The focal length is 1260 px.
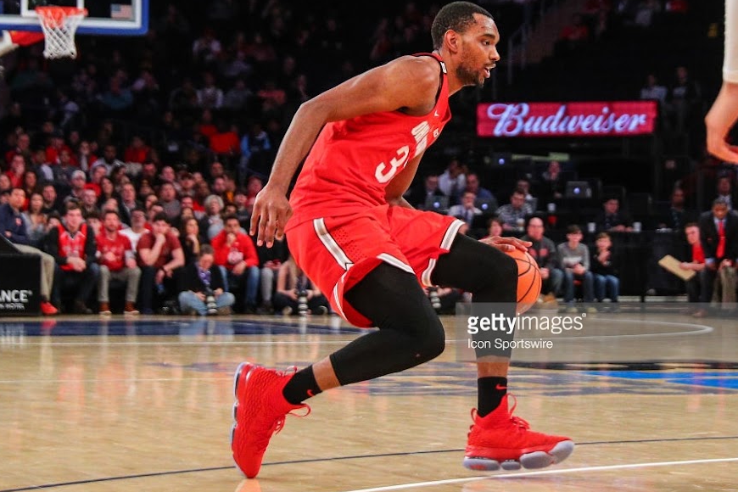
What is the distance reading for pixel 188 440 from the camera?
5015 mm

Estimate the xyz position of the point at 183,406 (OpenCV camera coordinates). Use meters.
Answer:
(-0.90, 0.78, 6.08)

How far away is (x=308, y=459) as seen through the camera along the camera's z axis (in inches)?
181

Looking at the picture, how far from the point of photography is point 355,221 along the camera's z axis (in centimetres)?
441

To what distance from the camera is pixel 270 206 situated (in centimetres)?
393

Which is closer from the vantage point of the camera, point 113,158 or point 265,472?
point 265,472

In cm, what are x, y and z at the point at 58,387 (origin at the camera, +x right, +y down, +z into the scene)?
(-169, 77, 685)

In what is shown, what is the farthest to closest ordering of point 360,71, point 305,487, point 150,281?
point 360,71
point 150,281
point 305,487

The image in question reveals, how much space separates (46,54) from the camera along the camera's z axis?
1292cm

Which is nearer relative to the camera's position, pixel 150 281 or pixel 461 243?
pixel 461 243

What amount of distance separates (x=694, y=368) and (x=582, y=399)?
2272 millimetres

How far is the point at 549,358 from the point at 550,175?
1094 cm

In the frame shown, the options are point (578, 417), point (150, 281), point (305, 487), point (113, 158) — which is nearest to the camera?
point (305, 487)

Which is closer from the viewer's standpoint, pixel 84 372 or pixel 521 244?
pixel 521 244

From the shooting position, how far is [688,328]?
498 inches

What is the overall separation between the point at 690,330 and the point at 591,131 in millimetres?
9653

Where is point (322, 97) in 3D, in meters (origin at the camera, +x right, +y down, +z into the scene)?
(-0.16, -0.50, 4.26)

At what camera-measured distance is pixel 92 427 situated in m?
5.29

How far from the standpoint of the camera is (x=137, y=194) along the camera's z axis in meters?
16.8

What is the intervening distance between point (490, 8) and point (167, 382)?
1907 centimetres

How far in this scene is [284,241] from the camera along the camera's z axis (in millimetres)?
15612

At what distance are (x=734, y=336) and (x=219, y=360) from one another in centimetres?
536

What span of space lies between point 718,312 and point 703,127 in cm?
659
